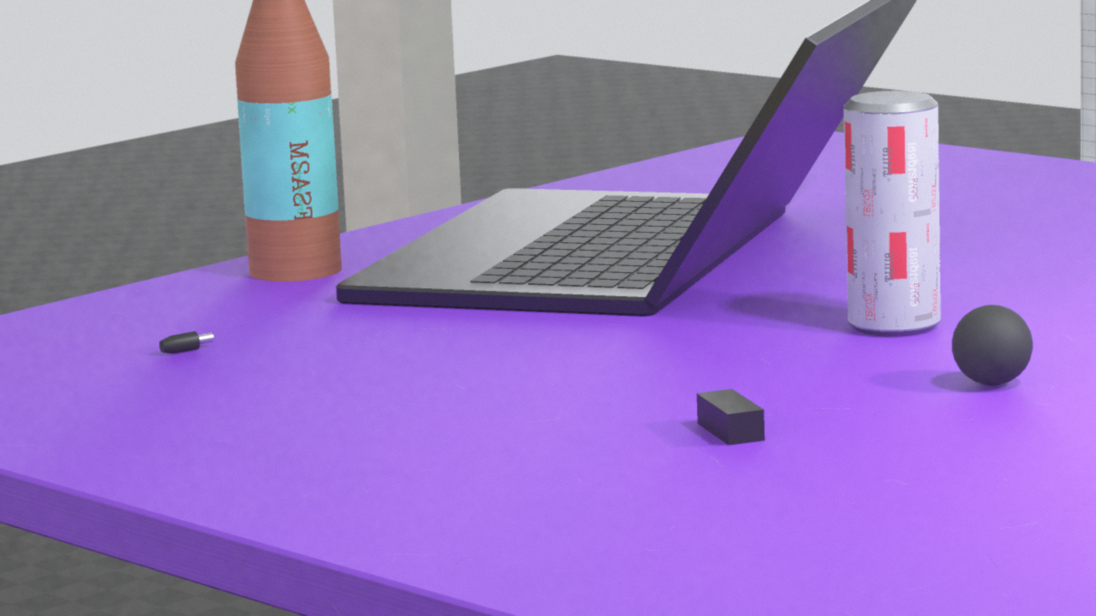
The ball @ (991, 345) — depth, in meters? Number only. 1.57
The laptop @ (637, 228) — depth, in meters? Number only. 1.96
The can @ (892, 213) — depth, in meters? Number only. 1.68
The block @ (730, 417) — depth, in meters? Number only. 1.50
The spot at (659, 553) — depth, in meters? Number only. 1.34
